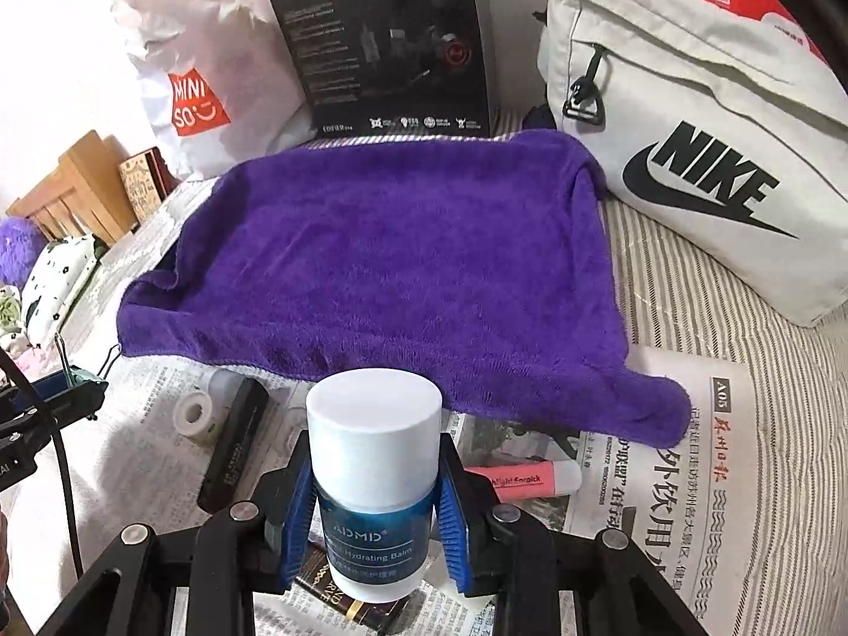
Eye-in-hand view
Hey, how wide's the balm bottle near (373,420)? Measured across, the balm bottle near (373,420) comes to 2.9 cm.
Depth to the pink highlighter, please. Along the camera's viewing axis, the pink highlighter is 14.3 cm out.
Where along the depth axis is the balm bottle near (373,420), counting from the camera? The range from the camera to the balm bottle near (373,420) is 8.1 cm.
